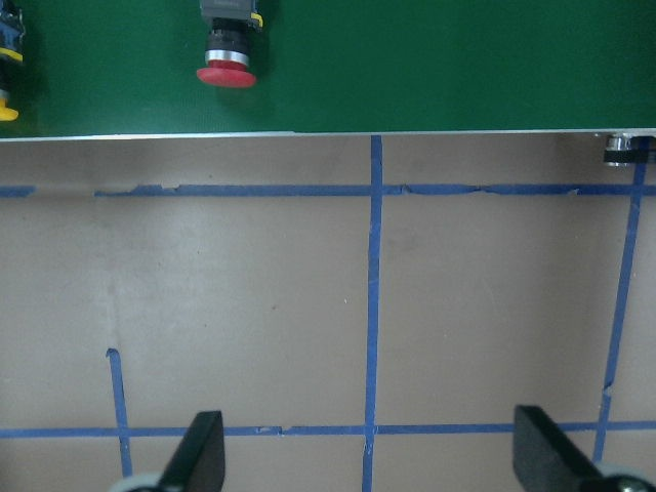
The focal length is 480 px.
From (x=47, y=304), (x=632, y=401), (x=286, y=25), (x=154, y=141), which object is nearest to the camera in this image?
(x=286, y=25)

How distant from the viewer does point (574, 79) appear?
339 mm

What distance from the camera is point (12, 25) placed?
0.32 m

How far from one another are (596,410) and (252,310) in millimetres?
358

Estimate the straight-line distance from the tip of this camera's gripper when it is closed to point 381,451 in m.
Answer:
0.36

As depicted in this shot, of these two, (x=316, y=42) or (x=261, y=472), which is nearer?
(x=316, y=42)

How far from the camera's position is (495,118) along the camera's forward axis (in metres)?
0.34

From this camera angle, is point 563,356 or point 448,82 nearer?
point 448,82

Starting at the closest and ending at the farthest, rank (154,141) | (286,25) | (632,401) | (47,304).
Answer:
(286,25), (154,141), (47,304), (632,401)

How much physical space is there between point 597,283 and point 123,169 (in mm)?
445

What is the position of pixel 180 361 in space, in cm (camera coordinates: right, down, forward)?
(-14.3, 11.1, 45.8)

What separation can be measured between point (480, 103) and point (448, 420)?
310 mm

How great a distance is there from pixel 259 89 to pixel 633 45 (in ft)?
0.88

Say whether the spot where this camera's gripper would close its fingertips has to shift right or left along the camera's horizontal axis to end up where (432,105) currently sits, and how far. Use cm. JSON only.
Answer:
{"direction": "right", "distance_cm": 6.1}

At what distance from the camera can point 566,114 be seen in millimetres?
342

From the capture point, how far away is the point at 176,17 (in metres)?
0.33

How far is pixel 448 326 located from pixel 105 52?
364mm

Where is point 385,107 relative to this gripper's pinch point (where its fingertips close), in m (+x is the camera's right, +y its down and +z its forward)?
(0.028, -0.157, 0.180)

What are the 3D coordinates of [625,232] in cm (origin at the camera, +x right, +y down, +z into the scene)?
(27.3, -1.3, 43.9)

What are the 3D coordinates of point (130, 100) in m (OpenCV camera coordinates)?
(-0.141, -0.103, 0.337)

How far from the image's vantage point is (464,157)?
42.0 centimetres

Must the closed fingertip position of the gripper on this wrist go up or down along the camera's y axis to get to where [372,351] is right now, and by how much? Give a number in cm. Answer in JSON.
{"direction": "down", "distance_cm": 4.4}

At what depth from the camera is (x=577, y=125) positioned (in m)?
0.34

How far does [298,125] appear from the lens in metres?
0.34

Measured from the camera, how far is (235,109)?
1.113 ft

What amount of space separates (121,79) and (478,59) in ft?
0.82

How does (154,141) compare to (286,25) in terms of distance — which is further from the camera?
(154,141)
